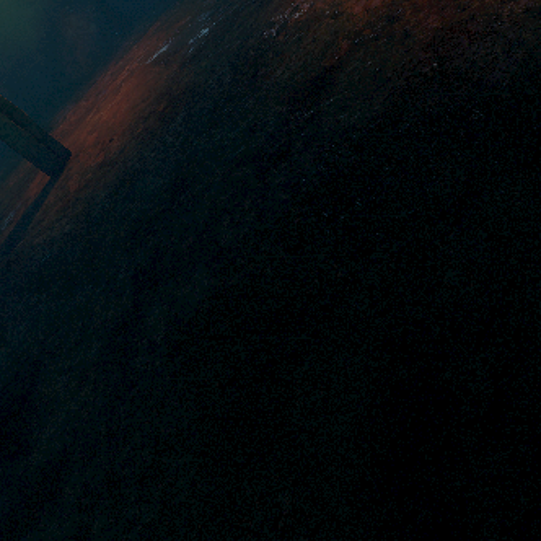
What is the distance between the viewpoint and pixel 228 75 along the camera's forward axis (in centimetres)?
612

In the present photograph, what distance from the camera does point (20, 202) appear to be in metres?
9.23

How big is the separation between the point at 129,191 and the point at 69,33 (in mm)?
8620

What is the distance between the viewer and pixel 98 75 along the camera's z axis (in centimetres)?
1140

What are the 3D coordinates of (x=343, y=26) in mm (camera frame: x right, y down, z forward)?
(740, -2484, 4923)

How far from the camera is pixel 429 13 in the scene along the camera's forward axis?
409cm

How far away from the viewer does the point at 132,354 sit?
13.7 feet

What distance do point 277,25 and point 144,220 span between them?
2.86 meters

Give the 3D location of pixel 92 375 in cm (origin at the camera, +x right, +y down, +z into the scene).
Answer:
(-142, 78, 440)

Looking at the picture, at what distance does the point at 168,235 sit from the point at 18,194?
6.20 metres

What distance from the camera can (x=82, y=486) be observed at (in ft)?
12.1

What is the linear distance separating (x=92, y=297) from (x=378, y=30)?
3.74m

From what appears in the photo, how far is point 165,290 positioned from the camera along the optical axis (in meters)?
4.35

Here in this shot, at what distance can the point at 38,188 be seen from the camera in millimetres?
9027

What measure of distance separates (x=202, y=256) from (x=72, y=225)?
3.25 metres

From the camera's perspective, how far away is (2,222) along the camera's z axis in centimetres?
925

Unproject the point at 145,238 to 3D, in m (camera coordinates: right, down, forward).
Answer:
(-1.24, -0.36, 5.23)

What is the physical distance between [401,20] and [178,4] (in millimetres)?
7604
